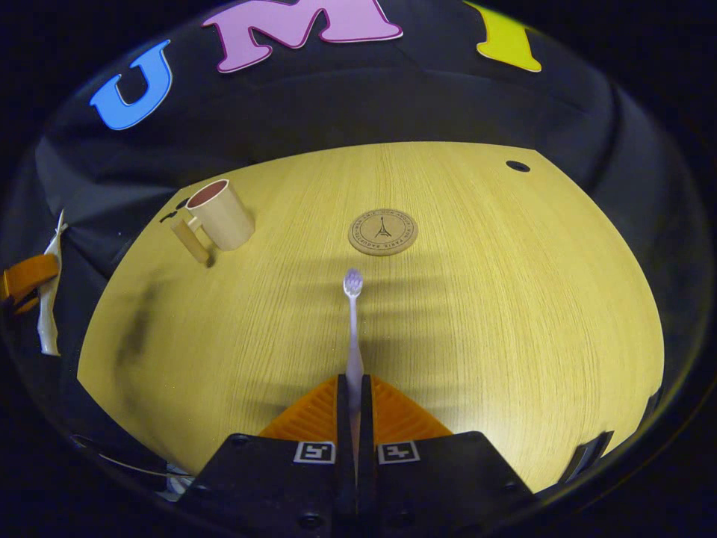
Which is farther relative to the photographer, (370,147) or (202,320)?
(370,147)

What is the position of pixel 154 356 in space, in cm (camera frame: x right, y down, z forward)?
(-27.7, 13.3, 21.9)

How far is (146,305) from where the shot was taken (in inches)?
11.17

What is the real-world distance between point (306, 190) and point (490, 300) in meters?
0.346

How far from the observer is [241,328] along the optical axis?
9.21 inches

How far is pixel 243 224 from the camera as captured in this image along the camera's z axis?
1.048 ft

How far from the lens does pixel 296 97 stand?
14.59 inches

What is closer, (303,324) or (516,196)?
(303,324)

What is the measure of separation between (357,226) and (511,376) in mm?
263

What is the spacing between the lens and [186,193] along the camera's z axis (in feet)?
1.834

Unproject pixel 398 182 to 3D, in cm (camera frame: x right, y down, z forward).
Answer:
(6.7, -16.0, 36.9)

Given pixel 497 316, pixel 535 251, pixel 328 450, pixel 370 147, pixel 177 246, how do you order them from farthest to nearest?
pixel 370 147, pixel 177 246, pixel 535 251, pixel 497 316, pixel 328 450

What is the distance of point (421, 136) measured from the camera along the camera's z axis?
1.546ft

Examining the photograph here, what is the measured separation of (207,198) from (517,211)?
0.463 m

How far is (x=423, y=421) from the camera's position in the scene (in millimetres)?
84

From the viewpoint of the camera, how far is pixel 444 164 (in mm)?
395

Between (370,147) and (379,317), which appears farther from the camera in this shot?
(370,147)

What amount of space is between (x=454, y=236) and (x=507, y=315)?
124 mm

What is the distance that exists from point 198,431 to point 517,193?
0.571 metres

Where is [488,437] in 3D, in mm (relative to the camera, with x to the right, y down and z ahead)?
(109, 153, 126)

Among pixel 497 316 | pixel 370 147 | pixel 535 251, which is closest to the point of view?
pixel 497 316

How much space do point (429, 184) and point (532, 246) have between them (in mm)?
195

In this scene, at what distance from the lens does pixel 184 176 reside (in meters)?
0.549
